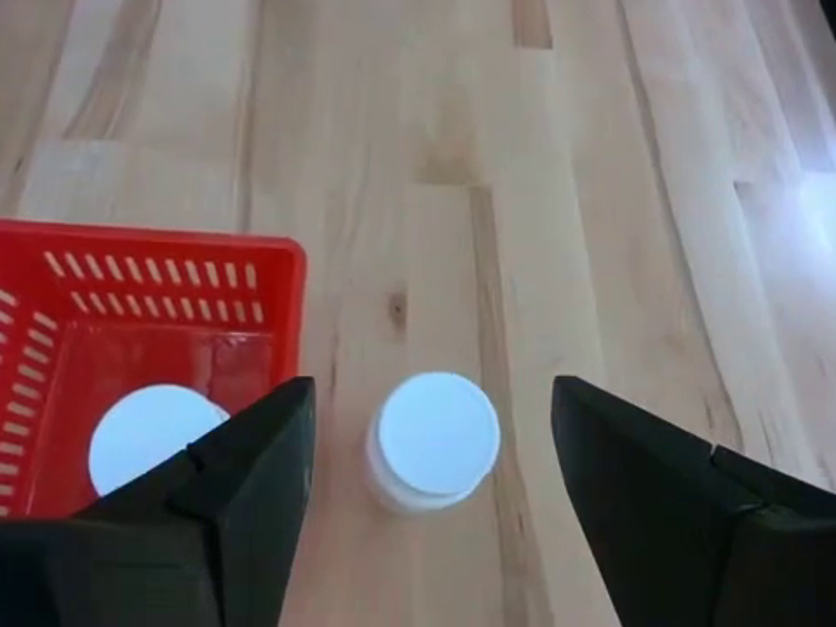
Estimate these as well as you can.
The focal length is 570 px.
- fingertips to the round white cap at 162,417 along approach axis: 0.040 meters
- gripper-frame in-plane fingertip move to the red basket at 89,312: 0.135 meters to the left and 0.027 meters down
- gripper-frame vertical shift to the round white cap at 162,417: 0.027 meters down
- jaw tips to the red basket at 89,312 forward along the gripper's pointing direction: 0.119 meters
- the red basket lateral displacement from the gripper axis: 0.135 meters to the left
